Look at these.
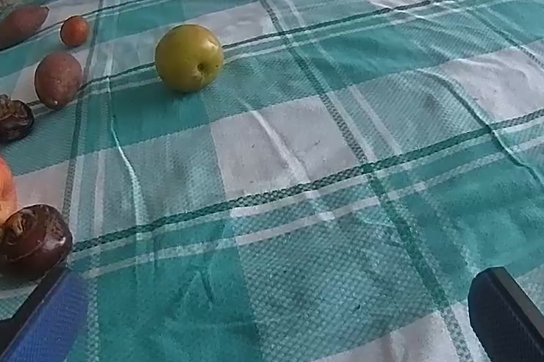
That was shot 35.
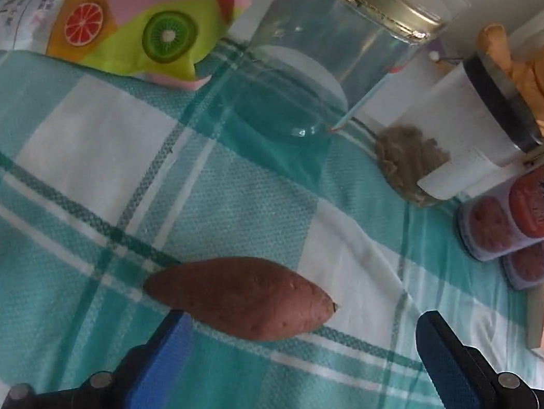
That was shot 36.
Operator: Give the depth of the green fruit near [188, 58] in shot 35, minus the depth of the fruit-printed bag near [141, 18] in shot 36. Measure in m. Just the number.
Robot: 0.161
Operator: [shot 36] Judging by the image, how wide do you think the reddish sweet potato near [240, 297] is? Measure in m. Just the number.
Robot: 0.036
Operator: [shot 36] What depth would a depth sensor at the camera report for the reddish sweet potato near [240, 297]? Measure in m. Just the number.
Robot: 0.127
